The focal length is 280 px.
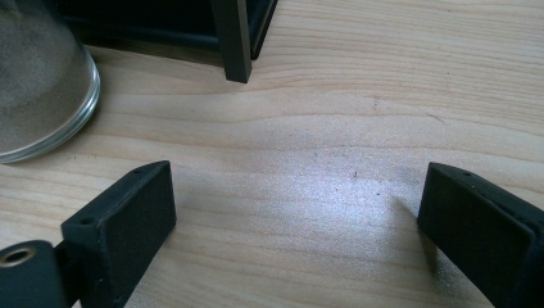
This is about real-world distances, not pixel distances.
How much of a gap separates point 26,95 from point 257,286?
8.3cm

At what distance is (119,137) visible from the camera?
0.099 meters

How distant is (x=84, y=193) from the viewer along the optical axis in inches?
3.55

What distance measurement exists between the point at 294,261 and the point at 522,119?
9.5 centimetres

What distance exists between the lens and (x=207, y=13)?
10.5 centimetres

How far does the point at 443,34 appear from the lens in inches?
4.70

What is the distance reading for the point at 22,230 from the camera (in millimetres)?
85

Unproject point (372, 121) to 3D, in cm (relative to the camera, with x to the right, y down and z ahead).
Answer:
(3.6, -1.2, 10.0)

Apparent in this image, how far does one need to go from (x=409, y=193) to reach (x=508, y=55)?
7.9cm

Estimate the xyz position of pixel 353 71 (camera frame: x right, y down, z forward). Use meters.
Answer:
(0.032, -0.033, 0.110)

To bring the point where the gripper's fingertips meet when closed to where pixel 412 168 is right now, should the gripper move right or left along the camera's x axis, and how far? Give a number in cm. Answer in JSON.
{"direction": "right", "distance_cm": 3.7}

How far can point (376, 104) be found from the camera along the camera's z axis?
4.05 inches

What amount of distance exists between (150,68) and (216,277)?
85 millimetres

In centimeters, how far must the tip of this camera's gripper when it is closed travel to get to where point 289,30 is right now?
6.1

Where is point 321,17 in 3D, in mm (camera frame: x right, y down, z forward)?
(23, -62, 126)

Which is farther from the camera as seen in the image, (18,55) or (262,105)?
(262,105)

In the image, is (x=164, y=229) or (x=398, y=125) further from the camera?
(x=398, y=125)

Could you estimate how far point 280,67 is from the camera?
11.2 centimetres

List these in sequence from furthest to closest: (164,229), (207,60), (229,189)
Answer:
1. (207,60)
2. (229,189)
3. (164,229)

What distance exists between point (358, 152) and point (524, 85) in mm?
73

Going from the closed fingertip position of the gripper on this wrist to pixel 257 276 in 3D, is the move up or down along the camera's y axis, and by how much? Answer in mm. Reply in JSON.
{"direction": "down", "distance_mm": 28}

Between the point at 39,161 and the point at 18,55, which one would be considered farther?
the point at 39,161

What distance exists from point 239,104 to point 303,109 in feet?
0.078

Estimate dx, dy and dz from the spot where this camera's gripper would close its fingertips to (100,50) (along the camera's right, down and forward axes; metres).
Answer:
(-0.082, -0.051, 0.006)

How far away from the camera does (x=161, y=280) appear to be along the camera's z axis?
7.9 centimetres

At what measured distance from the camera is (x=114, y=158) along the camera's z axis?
0.313 feet

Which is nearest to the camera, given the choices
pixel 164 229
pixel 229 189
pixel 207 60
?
pixel 164 229
